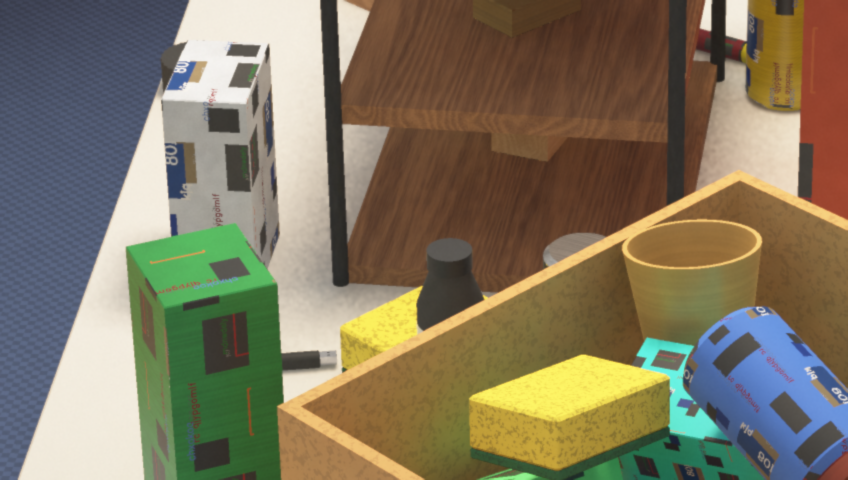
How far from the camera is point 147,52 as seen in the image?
429.0 centimetres

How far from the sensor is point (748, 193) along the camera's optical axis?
2221mm

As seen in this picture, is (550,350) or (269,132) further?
(269,132)

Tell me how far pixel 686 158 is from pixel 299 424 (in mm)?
657

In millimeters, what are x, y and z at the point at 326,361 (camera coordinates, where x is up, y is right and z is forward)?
(-84, -67, 2351)

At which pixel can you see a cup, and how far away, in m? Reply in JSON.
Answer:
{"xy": [691, 276], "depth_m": 2.095}

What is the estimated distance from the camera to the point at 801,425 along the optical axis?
6.386ft

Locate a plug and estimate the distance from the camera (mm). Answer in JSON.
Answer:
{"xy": [308, 359], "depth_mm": 2347}

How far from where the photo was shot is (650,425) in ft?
6.640

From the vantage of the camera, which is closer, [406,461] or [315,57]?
[406,461]

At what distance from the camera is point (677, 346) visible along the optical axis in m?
2.100

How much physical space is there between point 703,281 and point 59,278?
71.47 inches

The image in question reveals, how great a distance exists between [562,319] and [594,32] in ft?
1.240

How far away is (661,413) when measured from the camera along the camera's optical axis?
2.030m

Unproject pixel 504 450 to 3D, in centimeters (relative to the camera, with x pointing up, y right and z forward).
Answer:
(-12.3, 4.7, 199.0)

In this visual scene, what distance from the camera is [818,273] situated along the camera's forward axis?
7.214ft

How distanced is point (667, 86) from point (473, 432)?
0.467 meters

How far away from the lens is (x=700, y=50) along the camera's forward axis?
9.014 ft

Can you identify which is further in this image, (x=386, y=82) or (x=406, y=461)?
(x=386, y=82)
